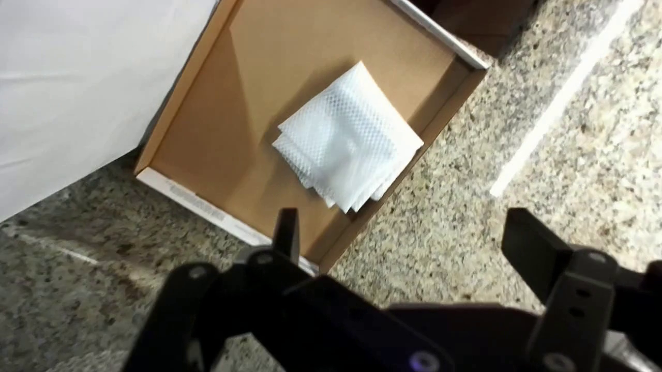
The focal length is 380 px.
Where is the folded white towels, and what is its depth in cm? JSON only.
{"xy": [352, 139], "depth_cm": 52.4}
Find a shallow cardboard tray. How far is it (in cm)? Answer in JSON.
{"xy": [207, 104], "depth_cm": 54.2}
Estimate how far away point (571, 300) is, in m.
0.09
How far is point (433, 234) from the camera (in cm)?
61.9
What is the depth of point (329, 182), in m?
0.54
